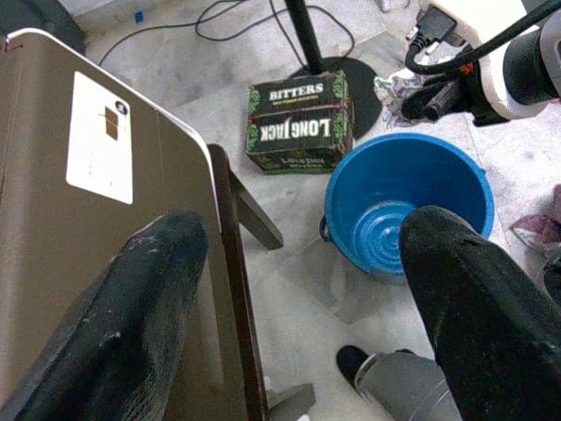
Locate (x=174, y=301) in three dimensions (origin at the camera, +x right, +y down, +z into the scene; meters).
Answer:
(-0.022, 0.019, 0.078)

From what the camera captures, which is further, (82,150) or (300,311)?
(300,311)

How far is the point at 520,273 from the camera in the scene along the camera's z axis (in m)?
0.068

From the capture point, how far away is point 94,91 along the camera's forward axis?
0.279 metres

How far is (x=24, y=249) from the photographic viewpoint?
0.645 feet

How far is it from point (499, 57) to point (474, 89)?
29 millimetres

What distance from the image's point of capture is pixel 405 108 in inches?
12.67

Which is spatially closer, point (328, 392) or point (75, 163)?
point (75, 163)

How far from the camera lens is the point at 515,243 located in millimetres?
796

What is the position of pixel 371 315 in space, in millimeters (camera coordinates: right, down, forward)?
(194, 225, 806)

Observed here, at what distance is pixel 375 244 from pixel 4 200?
74.3 cm

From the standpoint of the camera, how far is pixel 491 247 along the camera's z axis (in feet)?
0.243

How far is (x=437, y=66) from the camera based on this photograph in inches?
9.96

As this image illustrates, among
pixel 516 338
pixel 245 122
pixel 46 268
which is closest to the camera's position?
pixel 516 338

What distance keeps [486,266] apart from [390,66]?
1.038 m

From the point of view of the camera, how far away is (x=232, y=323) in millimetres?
339

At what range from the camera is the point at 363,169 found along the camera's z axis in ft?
2.447

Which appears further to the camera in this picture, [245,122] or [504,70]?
[245,122]

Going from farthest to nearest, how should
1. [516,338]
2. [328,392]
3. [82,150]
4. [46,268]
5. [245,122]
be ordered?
[245,122]
[328,392]
[82,150]
[46,268]
[516,338]

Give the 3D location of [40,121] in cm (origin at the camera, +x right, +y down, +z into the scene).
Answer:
(-14.9, -5.5, 23.2)

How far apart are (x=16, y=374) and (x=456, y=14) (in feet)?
1.094

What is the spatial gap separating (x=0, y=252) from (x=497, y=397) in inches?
8.72

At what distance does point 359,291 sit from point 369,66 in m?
0.582
